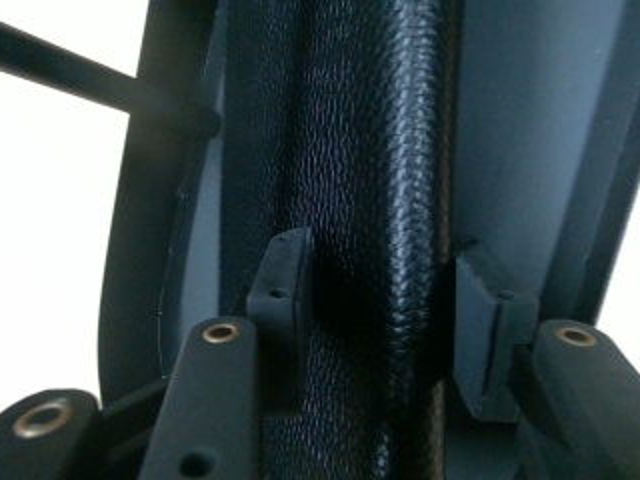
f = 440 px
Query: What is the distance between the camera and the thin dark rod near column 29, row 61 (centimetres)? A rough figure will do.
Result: Seen from the camera, the thin dark rod near column 29, row 61 lies at a depth of 11cm.
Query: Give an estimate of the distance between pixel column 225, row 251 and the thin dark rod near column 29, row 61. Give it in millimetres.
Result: The thin dark rod near column 29, row 61 lies at a distance from pixel column 225, row 251 of about 85mm.
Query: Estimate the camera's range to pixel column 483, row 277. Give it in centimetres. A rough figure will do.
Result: From the lens, pixel column 483, row 277 is about 8cm away.
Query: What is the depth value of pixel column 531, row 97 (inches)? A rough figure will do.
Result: Pixel column 531, row 97 is at a depth of 5in.
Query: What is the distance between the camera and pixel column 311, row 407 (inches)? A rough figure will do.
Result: Along the camera's viewing axis, pixel column 311, row 407 is 4in out.
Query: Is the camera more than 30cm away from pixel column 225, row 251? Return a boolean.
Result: False
